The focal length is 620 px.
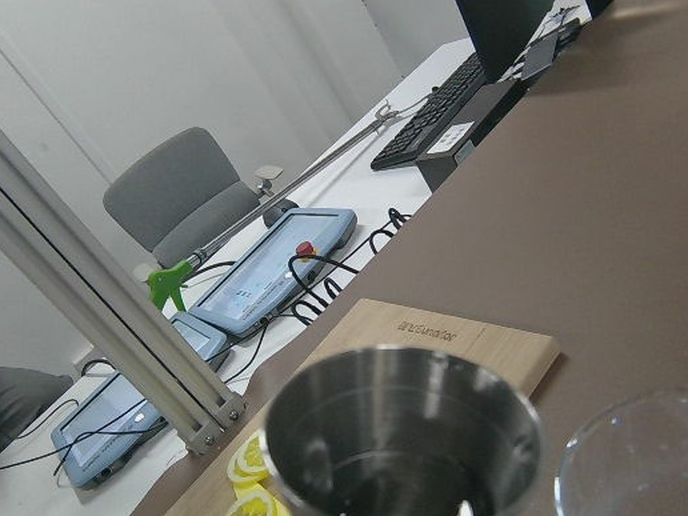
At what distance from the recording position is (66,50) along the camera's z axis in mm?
2297

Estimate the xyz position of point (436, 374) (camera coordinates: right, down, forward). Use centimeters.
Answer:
(3.2, 4.0, 21.2)

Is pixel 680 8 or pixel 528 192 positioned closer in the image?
pixel 528 192

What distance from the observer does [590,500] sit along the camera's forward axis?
179 millimetres

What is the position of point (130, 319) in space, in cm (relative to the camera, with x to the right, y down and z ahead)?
(-19.3, 5.5, 55.6)

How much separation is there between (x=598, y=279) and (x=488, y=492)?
0.364 meters

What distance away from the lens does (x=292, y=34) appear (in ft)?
8.398

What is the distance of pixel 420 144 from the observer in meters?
1.154

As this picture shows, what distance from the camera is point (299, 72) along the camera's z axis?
8.727 ft

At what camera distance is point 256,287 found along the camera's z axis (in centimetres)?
105.6

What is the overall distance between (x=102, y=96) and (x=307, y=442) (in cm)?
246.1

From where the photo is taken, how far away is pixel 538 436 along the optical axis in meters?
0.185

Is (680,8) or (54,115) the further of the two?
(54,115)

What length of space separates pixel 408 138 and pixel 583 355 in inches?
32.06

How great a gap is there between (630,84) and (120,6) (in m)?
2.167

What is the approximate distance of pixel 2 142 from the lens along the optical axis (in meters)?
0.486

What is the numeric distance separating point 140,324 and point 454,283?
0.302 metres

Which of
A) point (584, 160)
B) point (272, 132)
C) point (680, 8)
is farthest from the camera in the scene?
point (272, 132)

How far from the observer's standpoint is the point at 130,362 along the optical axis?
563 millimetres

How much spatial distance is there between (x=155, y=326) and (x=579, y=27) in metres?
0.990

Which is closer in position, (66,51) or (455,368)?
(455,368)

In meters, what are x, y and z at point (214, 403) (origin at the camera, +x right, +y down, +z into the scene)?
(-0.128, 0.144, 0.610)

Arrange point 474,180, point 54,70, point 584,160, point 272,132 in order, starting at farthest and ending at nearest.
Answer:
1. point 272,132
2. point 54,70
3. point 474,180
4. point 584,160
